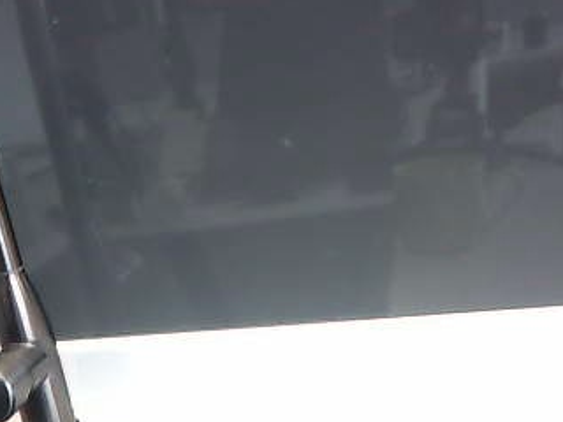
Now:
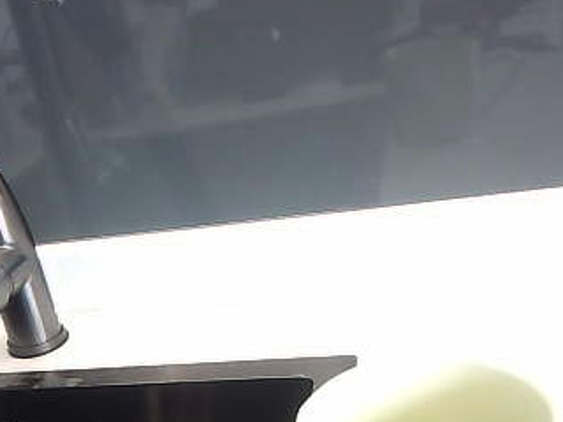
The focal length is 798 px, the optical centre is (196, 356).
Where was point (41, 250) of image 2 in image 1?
[61, 346]
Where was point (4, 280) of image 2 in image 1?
[25, 376]
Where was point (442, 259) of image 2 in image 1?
[450, 370]
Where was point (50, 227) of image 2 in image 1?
[70, 323]
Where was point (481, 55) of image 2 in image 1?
[486, 182]
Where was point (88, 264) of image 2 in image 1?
[106, 362]
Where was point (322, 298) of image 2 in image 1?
[333, 403]
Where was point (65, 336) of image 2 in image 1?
out of view
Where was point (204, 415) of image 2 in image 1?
out of view
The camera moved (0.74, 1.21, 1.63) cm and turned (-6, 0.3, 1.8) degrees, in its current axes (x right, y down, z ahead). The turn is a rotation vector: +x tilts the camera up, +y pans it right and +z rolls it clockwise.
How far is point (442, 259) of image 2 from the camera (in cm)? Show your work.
Match in image 1: (450, 370)
Lens distortion: small
Corrected for the turn = (450, 370) rotated by (6, -0.3, -1.8) degrees = (445, 278)
Shift in y = 278 − 259 = 19 px
Pixels from centre = 278 − 356 = -78 px
Depth = (focal length × move down − pixels from centre × move ahead) / shift = (798 × 1.21 − (-78) × 1.63) / 19 = (965.58 − (-127.14)) / 19 = 1092.72 / 19 = 57.5 cm
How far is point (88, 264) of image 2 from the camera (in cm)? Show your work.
Match in image 1: (106, 362)
Lens distortion: small
Corrected for the turn = (106, 362) rotated by (6, -0.3, -1.8) degrees = (100, 281)
Shift in y = 281 − 264 = 17 px
Pixels from centre = 281 − 356 = -75 px
Depth = (focal length × move down − pixels from centre × move ahead) / shift = (798 × 1.21 − (-75) × 1.63) / 17 = (965.58 − (-122.25)) / 17 = 1087.83 / 17 = 64.0 cm
